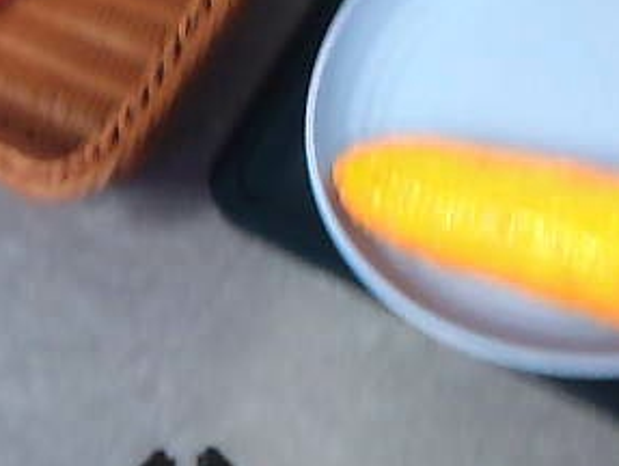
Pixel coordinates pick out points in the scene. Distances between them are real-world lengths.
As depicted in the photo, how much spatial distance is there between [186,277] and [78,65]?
0.397 ft

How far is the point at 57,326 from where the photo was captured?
40.1 centimetres

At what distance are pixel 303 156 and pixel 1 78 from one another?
160 mm

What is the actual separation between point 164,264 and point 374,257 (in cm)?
9.6

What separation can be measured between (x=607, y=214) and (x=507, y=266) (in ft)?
0.112

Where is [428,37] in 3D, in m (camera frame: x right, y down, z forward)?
(0.047, -0.078, 0.402)

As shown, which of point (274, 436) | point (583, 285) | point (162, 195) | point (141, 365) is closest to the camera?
point (583, 285)

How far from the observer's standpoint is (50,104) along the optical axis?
0.437m

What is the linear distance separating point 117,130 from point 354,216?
0.306 feet

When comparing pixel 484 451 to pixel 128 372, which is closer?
pixel 484 451

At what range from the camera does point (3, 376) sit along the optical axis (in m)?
0.397

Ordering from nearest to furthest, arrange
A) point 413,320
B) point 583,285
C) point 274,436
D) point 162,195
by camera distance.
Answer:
point 583,285 → point 413,320 → point 274,436 → point 162,195

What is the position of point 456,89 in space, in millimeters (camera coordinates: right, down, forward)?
(56, -56, 391)

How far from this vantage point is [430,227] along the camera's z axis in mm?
335

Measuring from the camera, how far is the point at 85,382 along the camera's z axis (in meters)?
0.386

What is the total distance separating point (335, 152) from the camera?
376 millimetres

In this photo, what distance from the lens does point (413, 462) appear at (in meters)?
0.341

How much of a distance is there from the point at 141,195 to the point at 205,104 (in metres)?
0.050

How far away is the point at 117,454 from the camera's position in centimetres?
36.9

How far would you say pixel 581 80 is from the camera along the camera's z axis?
380 millimetres

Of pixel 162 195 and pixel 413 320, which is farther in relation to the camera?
pixel 162 195

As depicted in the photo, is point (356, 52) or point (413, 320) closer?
point (413, 320)

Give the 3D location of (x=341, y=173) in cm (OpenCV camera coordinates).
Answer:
(1.2, -2.2, 35.9)
